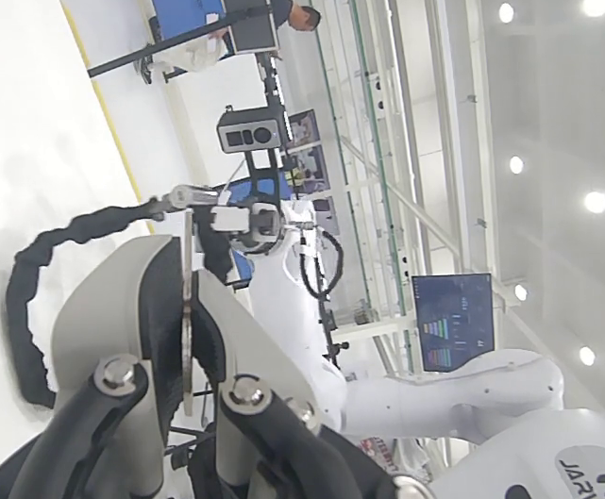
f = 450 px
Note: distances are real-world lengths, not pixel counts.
Kindly provide the distance between the spot at (122, 63) and the spot at (308, 83).

3.64 m.

Need depth of the spot at (412, 36) from the camera.

5.61 m.

Range to the spot at (496, 261)?

5.47 m.

depth from camera for the spot at (308, 83)

5.84 m.

